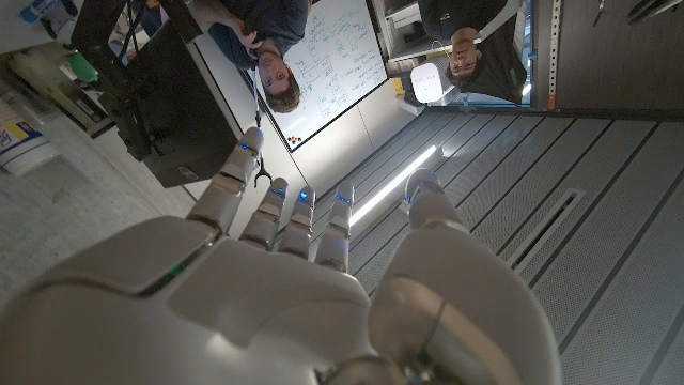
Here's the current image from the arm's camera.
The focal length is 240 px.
(1) Which sits in front relative to the camera, the spot at pixel (556, 292) or the spot at pixel (426, 97)?
Solution: the spot at pixel (556, 292)
(2) Is the spot at pixel (86, 183) more than 15 inches from where the picture was taken?
Solution: yes
(3) how much further is the spot at pixel (613, 231) than the spot at pixel (174, 50) from the cam
Solution: 23.6 inches
(4) Guess how far the spot at pixel (609, 145) is from the lens.
Solution: 58.6 inches
(5) Estimate how far the spot at pixel (613, 231) lies from the spot at pixel (174, 50) in the physical scene.
Solution: 75.7 inches
